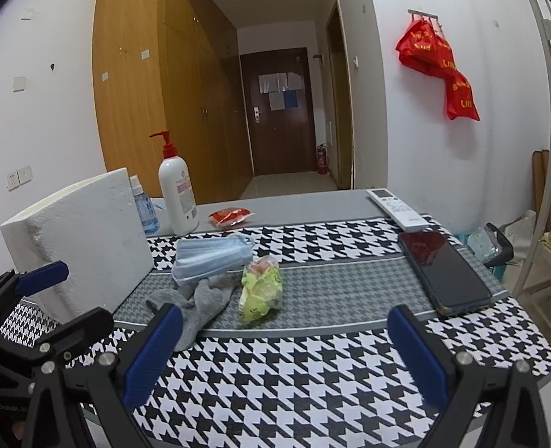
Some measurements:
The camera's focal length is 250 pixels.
Depth check: which is nearer the camera, the pump bottle at x=177, y=194 or the white foam box at x=82, y=238?
A) the pump bottle
B) the white foam box
Answer: B) the white foam box
Who's closer to the camera, point x=495, y=211 or the remote at x=398, y=208?
A) point x=495, y=211
B) the remote at x=398, y=208
Answer: B) the remote at x=398, y=208
For this photo, is the houndstooth cloth at x=284, y=383 or the red packet at x=229, y=216 closer to the camera?
A) the red packet
B) the houndstooth cloth
Answer: B) the houndstooth cloth
For this image, determine the depth of the grey sock at x=200, y=304.
A) 14.0cm
B) 22.2cm
C) 35.0cm
Answer: B) 22.2cm
